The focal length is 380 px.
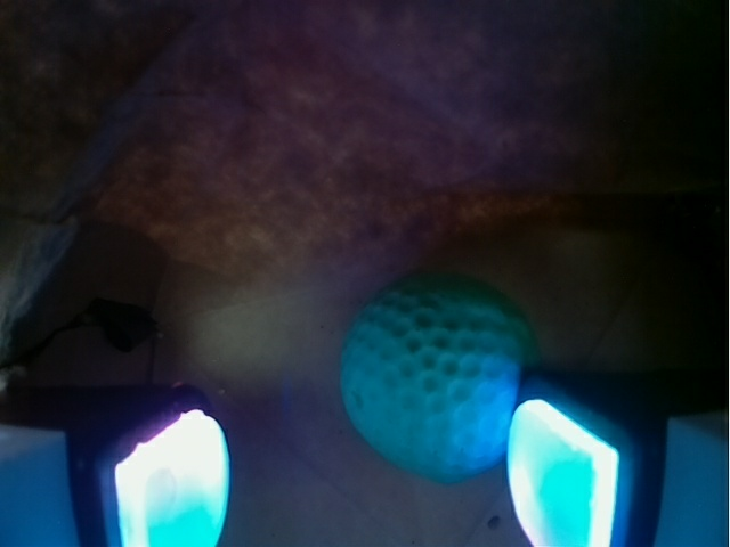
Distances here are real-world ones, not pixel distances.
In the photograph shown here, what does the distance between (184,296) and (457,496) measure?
3.50 inches

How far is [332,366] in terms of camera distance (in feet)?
0.33

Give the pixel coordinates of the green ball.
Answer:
[439, 376]

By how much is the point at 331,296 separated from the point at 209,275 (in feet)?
0.11

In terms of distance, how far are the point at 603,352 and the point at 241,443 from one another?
96 millimetres

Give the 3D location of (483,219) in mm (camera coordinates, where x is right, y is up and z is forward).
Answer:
(34, 15, 93)

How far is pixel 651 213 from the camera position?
0.09 metres

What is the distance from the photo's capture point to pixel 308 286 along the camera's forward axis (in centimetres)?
10.3

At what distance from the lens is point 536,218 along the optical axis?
92 mm

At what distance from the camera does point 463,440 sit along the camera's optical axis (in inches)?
2.78

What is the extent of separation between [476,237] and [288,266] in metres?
0.05

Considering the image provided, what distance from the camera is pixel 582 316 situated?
0.292ft

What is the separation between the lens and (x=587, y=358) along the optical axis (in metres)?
0.09

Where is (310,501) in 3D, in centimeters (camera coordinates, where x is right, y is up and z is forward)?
(-0.9, -5.7, 9.5)

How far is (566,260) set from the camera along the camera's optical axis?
9.1cm
